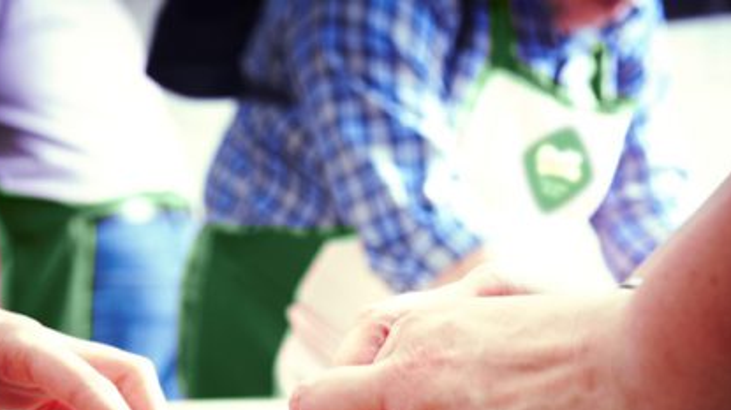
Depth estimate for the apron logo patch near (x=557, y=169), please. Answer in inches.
62.6 inches
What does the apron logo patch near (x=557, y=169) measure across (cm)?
6.9 centimeters
